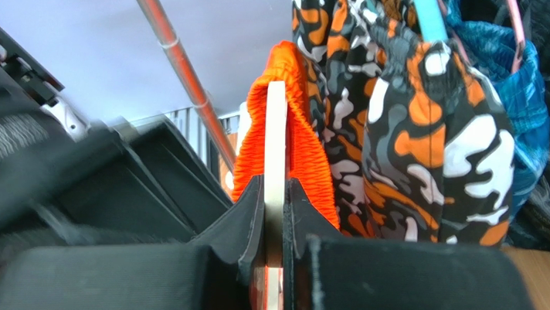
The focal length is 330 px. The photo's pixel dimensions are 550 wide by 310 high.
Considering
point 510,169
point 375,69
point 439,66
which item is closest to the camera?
point 439,66

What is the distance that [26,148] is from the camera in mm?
152

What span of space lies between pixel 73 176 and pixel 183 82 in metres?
0.28

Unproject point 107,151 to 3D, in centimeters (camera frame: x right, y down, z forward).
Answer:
(-7.6, -0.2, 15.0)

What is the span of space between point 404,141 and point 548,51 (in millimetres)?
243

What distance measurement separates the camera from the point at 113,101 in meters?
0.78

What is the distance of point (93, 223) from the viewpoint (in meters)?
0.14

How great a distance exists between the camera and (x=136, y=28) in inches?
24.95

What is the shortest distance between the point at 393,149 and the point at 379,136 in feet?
0.05

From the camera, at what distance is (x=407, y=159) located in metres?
0.20

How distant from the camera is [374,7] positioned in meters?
0.22

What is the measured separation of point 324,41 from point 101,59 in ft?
1.76

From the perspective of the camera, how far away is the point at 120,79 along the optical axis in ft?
2.39

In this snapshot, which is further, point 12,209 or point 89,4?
point 89,4

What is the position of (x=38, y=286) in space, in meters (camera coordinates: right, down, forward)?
(-0.023, 0.013, 0.032)

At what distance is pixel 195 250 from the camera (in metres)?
0.03

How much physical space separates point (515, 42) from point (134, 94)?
0.73 metres

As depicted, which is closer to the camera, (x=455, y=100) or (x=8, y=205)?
(x=8, y=205)

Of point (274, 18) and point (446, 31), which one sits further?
point (274, 18)

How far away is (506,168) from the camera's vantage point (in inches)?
7.36

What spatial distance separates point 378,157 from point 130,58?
62.6cm

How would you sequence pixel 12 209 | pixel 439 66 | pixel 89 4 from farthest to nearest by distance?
pixel 89 4 > pixel 439 66 > pixel 12 209

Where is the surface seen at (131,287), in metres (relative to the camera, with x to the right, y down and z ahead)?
(-0.014, 0.013, 0.032)
